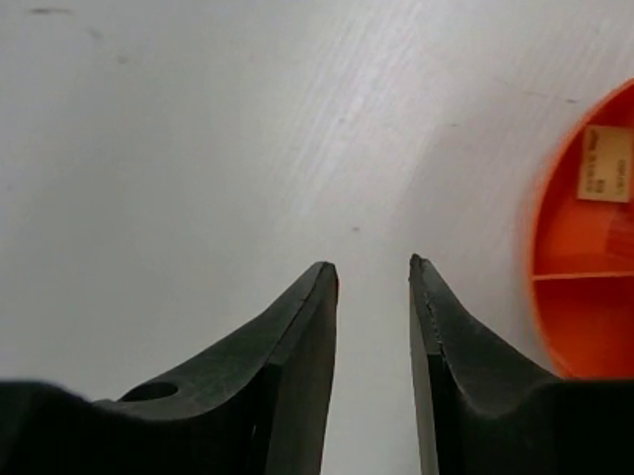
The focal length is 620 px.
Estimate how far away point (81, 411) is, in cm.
4.0
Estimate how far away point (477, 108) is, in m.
0.306
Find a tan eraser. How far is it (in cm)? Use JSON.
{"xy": [608, 164], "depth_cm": 26.0}
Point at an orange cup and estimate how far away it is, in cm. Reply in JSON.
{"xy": [566, 315], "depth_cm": 22.7}
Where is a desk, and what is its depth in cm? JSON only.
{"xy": [206, 50], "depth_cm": 31.9}
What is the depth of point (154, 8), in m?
0.322
